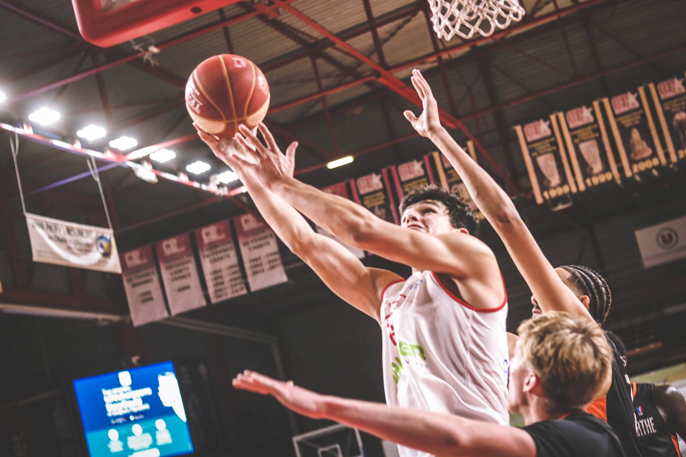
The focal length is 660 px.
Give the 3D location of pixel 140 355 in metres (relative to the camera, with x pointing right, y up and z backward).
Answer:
(-4.27, -2.67, -13.88)

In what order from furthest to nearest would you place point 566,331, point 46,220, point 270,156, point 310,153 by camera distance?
point 310,153, point 46,220, point 270,156, point 566,331

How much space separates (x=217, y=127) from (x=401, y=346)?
2.09 meters

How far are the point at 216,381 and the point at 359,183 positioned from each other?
7449mm

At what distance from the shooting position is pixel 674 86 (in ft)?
35.7

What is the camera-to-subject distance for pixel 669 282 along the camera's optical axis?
1608 cm

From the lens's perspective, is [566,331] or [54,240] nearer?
[566,331]

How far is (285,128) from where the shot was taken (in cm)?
1446

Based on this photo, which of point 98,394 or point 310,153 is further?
point 310,153

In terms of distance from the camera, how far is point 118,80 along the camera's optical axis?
1061 centimetres

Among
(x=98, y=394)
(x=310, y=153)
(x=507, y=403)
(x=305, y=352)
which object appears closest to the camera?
(x=507, y=403)

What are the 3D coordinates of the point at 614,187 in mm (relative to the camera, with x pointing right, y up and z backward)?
(6213, 931, -15078)

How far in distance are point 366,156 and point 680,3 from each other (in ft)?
22.9

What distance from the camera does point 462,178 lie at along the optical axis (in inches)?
102

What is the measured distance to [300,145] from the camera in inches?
578

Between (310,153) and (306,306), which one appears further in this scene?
(306,306)

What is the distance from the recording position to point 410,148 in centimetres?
1494

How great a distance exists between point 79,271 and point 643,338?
539 inches

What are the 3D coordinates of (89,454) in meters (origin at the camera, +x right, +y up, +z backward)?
(-4.45, -3.97, -11.58)

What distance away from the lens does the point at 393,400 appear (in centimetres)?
248

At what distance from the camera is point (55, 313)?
12.0 m

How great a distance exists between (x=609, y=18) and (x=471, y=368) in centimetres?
1123

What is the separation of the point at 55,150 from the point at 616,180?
9.72 m
